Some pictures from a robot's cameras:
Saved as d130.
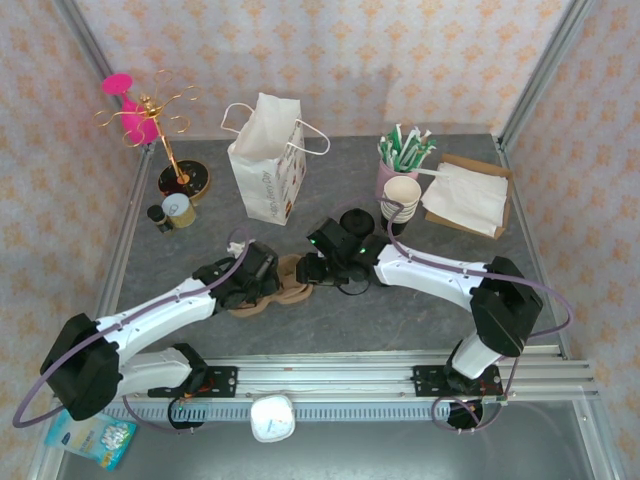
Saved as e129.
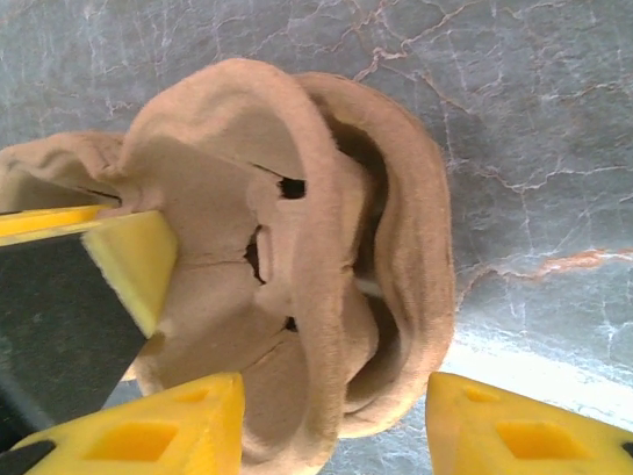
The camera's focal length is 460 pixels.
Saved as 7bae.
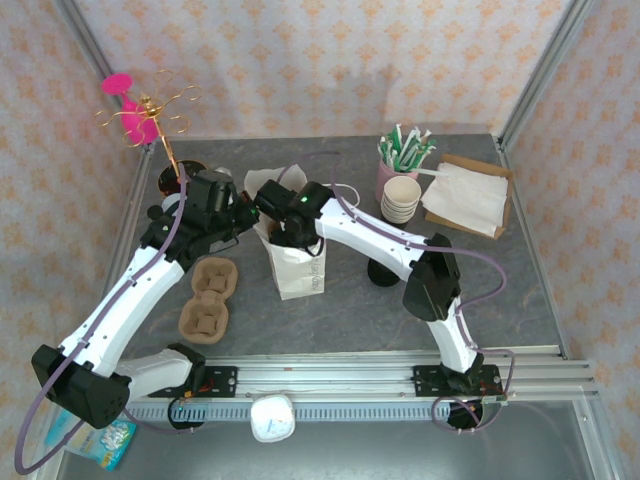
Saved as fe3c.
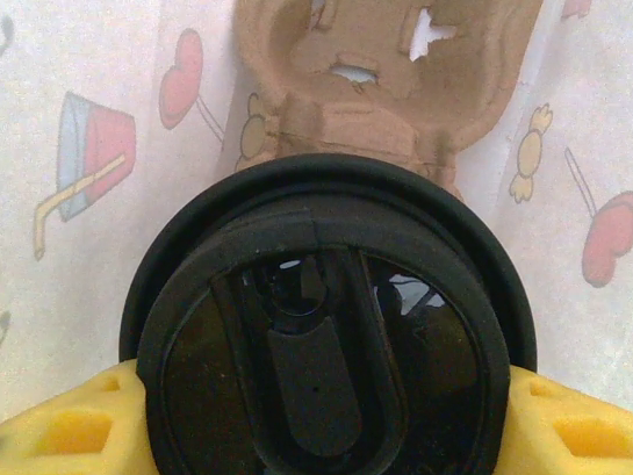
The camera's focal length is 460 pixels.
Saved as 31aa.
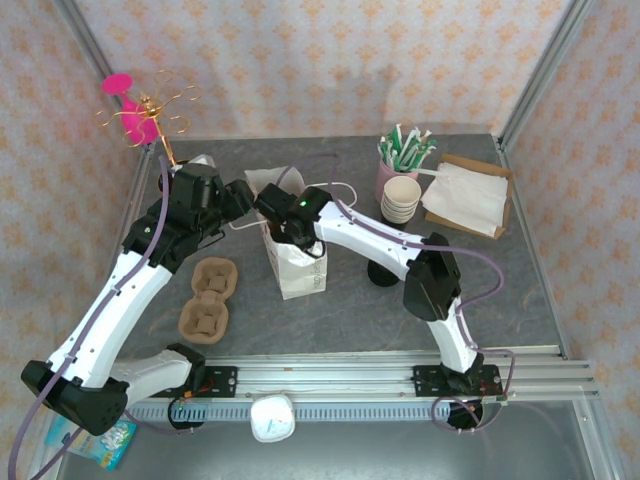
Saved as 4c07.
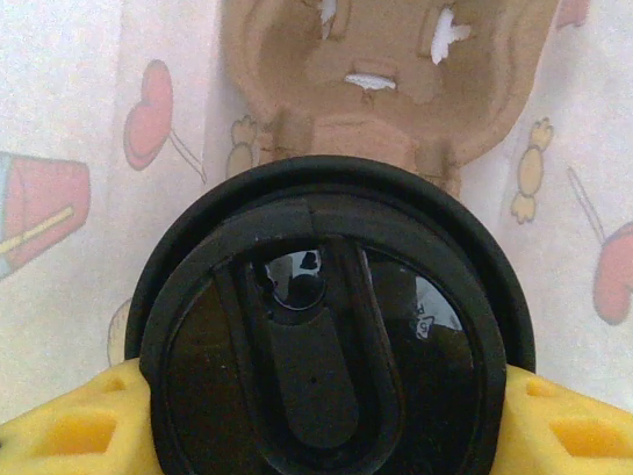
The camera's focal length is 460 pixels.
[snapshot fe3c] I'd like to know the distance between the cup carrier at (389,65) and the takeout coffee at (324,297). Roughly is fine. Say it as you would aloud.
fourteen centimetres
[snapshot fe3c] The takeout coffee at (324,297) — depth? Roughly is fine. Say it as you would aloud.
eight centimetres
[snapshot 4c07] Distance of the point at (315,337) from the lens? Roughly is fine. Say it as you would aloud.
eight centimetres
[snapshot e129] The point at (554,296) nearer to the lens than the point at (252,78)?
no
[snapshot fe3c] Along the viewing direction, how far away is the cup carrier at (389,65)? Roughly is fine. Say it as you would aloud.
eighteen centimetres
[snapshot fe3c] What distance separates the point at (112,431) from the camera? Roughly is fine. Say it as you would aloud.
seven centimetres
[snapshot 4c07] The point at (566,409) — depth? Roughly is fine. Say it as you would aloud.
seven centimetres
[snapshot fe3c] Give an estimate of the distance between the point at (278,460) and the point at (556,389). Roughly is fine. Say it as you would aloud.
five centimetres
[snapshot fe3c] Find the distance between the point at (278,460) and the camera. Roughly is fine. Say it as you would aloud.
eight centimetres
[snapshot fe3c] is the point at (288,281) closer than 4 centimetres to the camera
no
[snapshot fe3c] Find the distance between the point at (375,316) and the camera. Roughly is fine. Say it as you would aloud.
eight centimetres
